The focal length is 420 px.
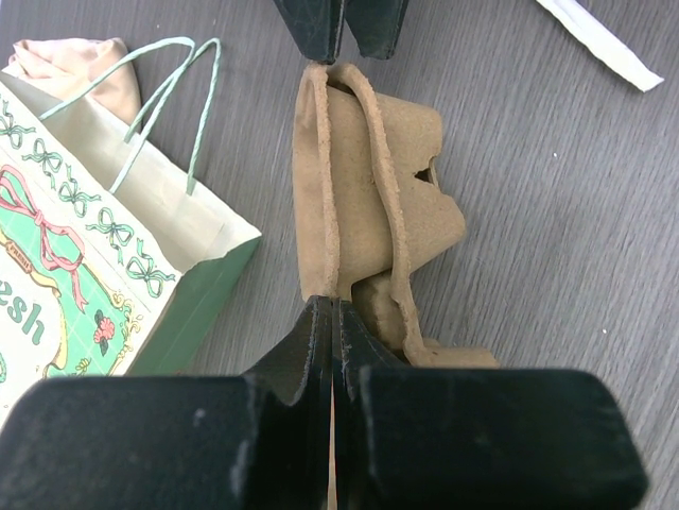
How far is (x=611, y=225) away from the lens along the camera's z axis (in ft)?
0.674

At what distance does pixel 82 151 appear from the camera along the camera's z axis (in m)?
0.355

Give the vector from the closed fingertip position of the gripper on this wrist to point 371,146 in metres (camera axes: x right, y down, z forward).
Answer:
(0.015, -0.060, 0.006)

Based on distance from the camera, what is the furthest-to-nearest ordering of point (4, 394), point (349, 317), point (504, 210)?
point (4, 394)
point (504, 210)
point (349, 317)

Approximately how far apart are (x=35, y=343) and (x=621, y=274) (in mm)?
322

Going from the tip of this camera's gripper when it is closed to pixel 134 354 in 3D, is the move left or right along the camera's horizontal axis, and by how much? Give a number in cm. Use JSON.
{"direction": "left", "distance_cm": 10.2}

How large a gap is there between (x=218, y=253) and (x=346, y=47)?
171mm

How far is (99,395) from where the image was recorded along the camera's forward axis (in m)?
0.033

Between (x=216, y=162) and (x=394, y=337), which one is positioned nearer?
(x=394, y=337)

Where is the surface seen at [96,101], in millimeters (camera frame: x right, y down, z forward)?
(-209, -133, 353)

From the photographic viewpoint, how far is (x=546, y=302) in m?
0.219

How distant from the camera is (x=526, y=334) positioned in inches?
8.80

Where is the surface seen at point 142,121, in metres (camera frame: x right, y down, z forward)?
(-0.170, -0.117, 0.356)

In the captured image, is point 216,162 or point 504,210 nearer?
point 504,210

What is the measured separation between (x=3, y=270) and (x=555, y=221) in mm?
318

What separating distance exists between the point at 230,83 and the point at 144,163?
0.095 metres

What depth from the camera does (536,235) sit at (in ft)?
0.725

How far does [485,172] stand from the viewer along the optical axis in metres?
0.232

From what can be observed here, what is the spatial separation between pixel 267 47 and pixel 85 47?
19.2 cm

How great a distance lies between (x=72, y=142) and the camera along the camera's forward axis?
0.348m

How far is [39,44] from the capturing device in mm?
405

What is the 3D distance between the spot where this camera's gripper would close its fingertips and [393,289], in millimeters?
30

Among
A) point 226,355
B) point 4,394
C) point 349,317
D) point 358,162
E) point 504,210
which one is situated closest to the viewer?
point 349,317

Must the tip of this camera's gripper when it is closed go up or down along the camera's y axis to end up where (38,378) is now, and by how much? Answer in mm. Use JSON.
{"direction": "down", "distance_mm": 53}

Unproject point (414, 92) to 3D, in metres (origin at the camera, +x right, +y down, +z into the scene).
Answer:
(0.044, -0.099, 0.250)

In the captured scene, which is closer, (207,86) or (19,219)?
(19,219)

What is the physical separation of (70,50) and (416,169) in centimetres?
37.8
